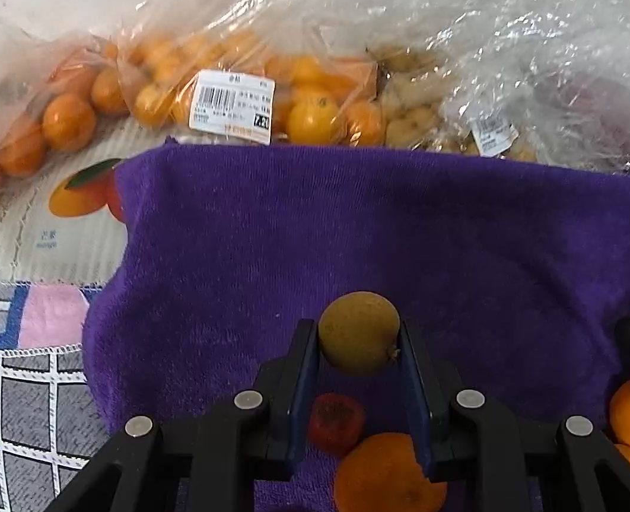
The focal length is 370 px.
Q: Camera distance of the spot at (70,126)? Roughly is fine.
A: 0.19m from the camera.
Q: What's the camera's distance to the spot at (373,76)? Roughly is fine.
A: About 0.21m.
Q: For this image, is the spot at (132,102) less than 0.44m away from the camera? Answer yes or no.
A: yes
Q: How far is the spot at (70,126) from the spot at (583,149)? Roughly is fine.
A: Around 0.35m.
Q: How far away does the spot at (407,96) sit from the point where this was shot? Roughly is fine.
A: Roughly 0.20m from the viewpoint.
